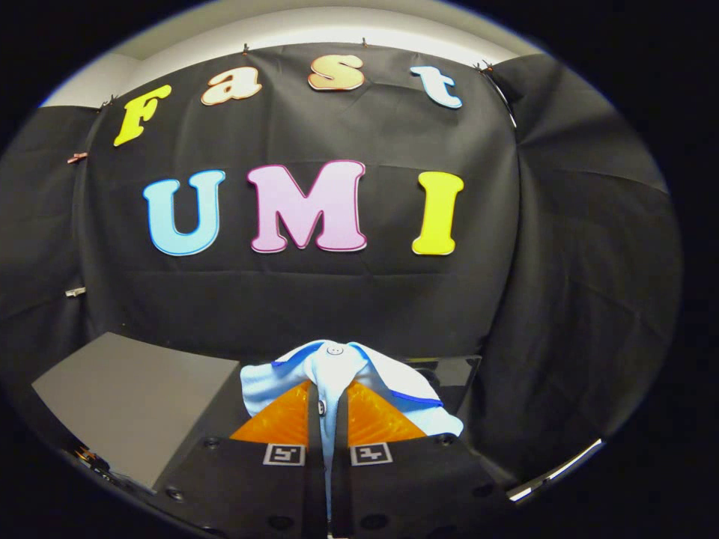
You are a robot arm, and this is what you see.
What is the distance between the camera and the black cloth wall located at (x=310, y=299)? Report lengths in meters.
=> That's 0.773m.
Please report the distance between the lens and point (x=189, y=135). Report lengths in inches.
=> I'd estimate 22.3in.
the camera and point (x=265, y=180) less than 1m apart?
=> Yes.
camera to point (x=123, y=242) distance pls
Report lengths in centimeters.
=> Around 62.1cm.
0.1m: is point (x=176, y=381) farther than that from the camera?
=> Yes.
